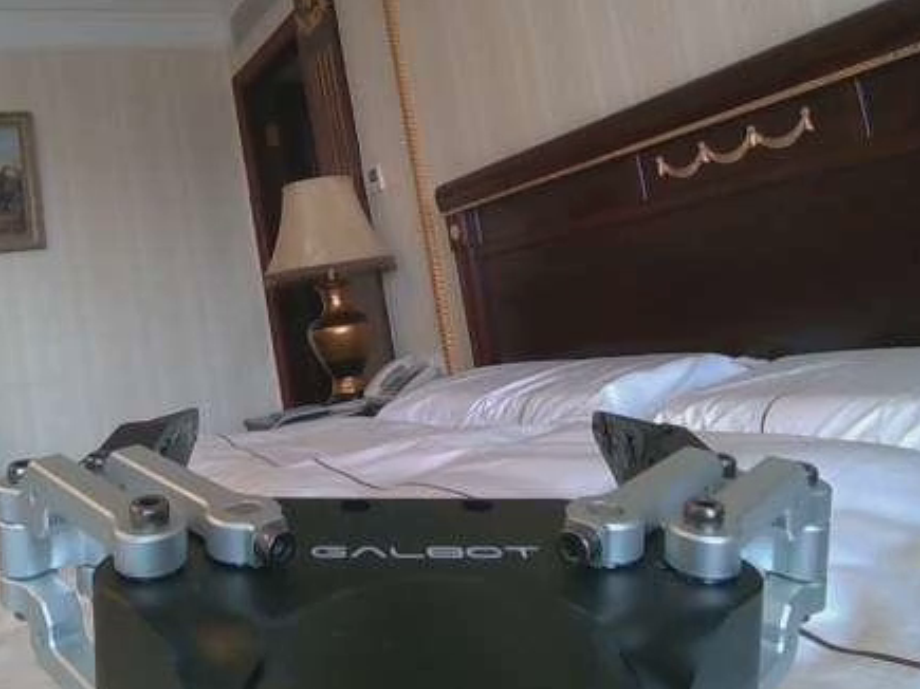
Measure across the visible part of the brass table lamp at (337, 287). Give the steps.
Real size ≈ 59.9 cm
Edge pixels: (287, 187), (369, 350)
Size in the image = √((369 − 287)² + (350 − 187)²) = 182 px
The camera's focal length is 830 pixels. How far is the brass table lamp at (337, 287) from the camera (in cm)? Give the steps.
Distance = focal length × real size / size in the image = 830 × 59.9 / 182 = 273.2 cm
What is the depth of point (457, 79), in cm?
237.5
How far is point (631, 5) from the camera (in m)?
1.759
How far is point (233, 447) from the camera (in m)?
1.537
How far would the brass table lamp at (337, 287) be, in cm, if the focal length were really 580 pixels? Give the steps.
Distance = focal length × real size / size in the image = 580 × 59.9 / 182 = 190.9 cm
